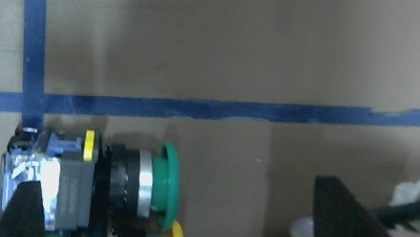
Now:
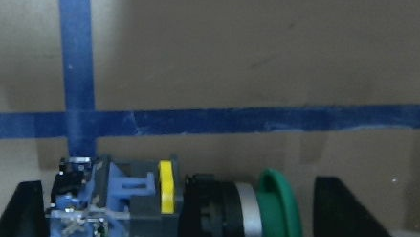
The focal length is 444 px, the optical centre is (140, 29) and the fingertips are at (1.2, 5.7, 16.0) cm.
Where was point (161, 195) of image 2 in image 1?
[84, 150]
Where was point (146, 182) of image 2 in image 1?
[75, 143]
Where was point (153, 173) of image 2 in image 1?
[81, 137]
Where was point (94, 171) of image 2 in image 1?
[39, 136]
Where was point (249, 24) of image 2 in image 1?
[154, 38]
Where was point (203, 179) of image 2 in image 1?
[117, 146]
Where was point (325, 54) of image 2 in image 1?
[207, 62]
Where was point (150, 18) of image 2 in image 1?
[86, 29]
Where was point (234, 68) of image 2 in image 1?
[144, 68]
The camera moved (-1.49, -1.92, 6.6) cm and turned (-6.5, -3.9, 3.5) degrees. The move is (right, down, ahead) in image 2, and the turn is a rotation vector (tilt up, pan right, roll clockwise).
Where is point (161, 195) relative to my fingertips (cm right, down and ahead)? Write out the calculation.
In image 1: (84, 150)
Lens distortion: small
Corrected for the turn = (84, 150) rotated by (6.5, 3.9, -3.5) degrees = (121, 99)
Disparity in y = 99 - 195 = -96 px
Pixels from centre = 99 - 29 = 70 px
Depth = (focal length * move down - pixels from centre * move ahead) / disparity = (444 * (-1.92) - 70 * 6.6) / (-96) = (-852.48 - 462) / (-96) = -1314.48 / (-96) = 13.7 cm
Right of the camera = (x - centre x) * depth / focal length = (161 - 140) * 13.7 / 444 = 0.6 cm
Down from the camera = (y - centre y) * depth / focal length = (195 - 29) * 13.7 / 444 = 5.1 cm
From the fingertips = (right, down, depth) - fingertips = (0.6, 5.1, 13.7) - (1.2, 5.7, 16.0) = (-0.6, -0.6, -2.3) cm
Between the fingers? yes
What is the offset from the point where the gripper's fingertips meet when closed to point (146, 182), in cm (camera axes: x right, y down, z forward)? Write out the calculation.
In image 1: (75, 143)
Lens distortion: small
Corrected for the turn = (75, 143) rotated by (6.5, 3.9, -3.5) degrees = (112, 93)
Disparity in y = 93 - 182 = -89 px
Pixels from centre = 93 - 29 = 64 px
Depth = (focal length * move down - pixels from centre * move ahead) / disparity = (444 * (-1.92) - 64 * 6.6) / (-89) = (-852.48 - 422.4) / (-89) = -1274.88 / (-89) = 14.3 cm
Right of the camera = (x - centre x) * depth / focal length = (146 - 140) * 14.3 / 444 = 0.2 cm
Down from the camera = (y - centre y) * depth / focal length = (182 - 29) * 14.3 / 444 = 4.9 cm
From the fingertips = (right, down, depth) - fingertips = (0.2, 4.9, 14.3) - (1.2, 5.7, 16.0) = (-1.0, -0.8, -1.7) cm
Between the fingers? maybe
